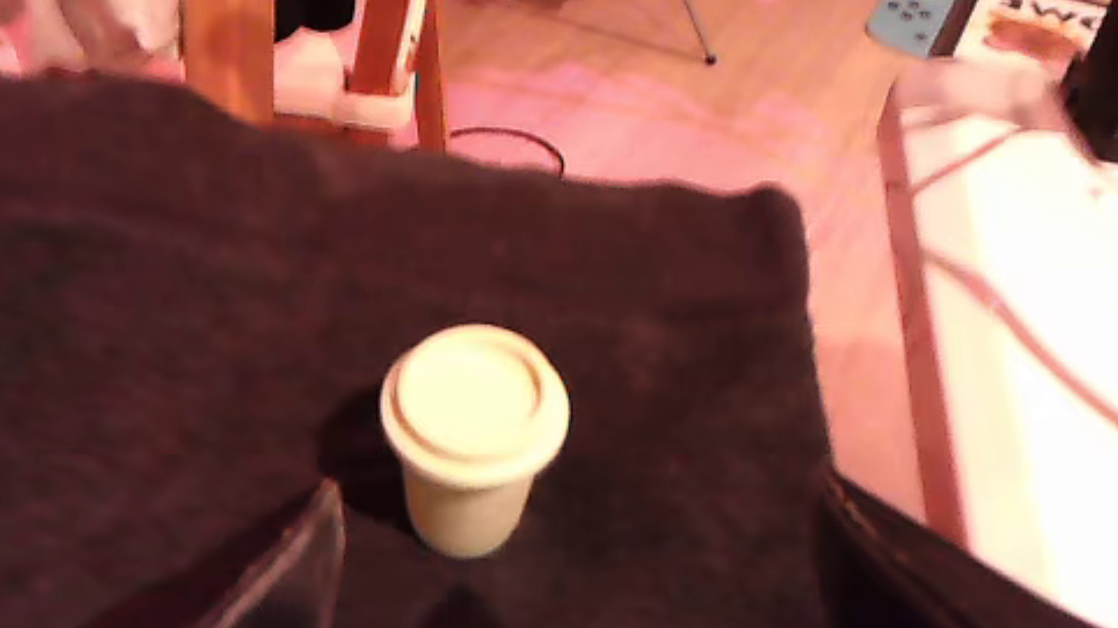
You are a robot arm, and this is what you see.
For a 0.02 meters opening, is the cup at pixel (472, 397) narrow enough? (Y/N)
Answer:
N
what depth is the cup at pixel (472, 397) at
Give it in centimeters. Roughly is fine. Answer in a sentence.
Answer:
In camera coordinates, the cup at pixel (472, 397) has a depth of 20 centimeters.
